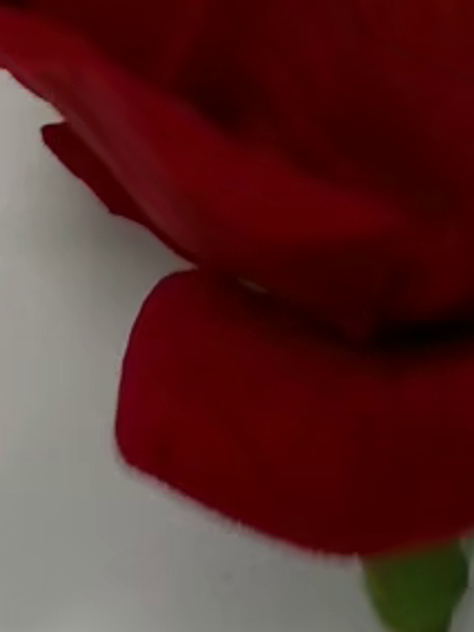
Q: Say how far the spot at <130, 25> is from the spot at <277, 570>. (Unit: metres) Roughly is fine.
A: Approx. 0.09 m.
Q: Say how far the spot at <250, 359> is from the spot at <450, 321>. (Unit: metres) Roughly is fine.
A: Approx. 0.02 m.
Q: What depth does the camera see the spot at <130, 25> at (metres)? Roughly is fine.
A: Approx. 0.06 m.
